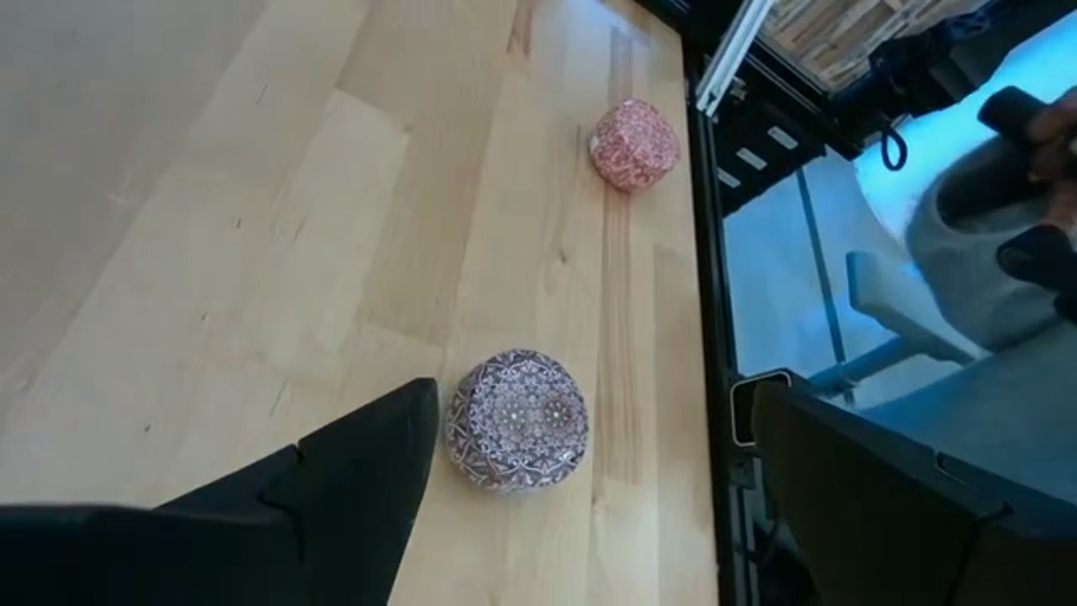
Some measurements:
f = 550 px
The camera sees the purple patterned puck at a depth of two hundred forty-one millimetres.
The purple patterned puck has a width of sixty-six millimetres.
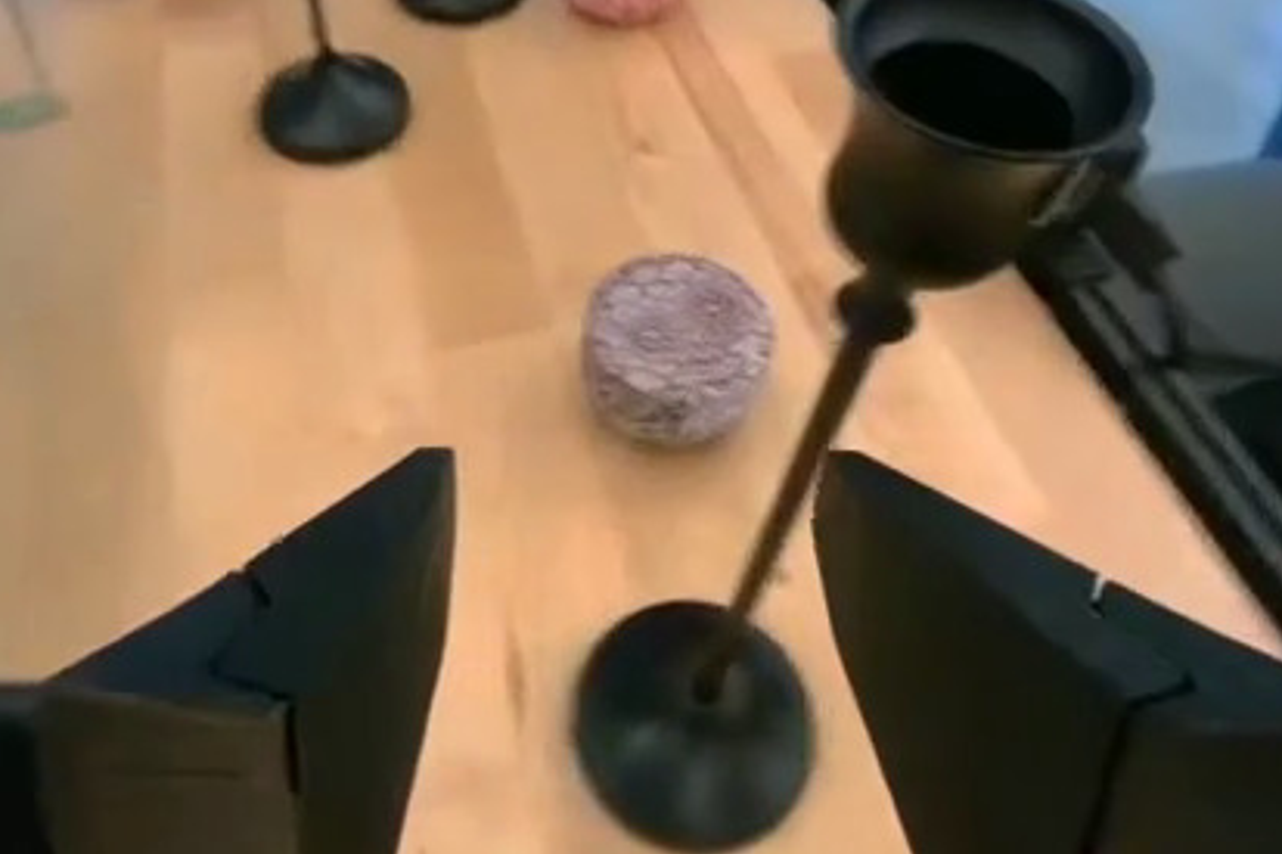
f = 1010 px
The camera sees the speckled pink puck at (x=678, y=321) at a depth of three hundred thirty-six millimetres.
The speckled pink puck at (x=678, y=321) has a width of sixty-one millimetres.
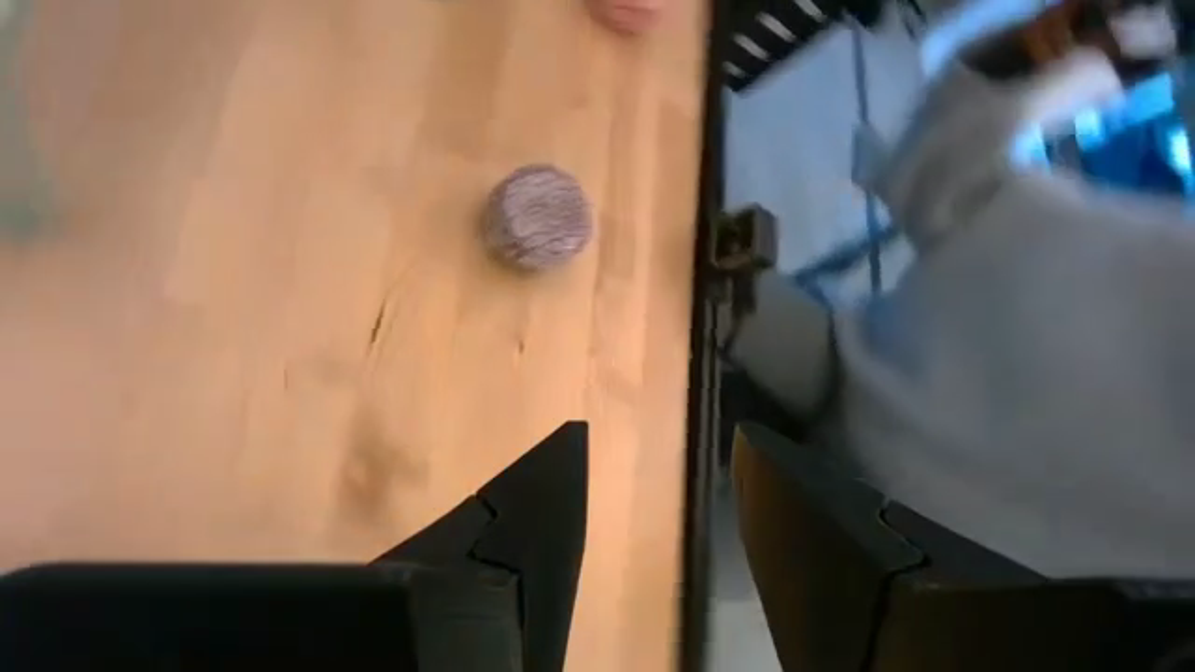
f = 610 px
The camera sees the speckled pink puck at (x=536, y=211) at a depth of three hundred sixty-six millimetres.
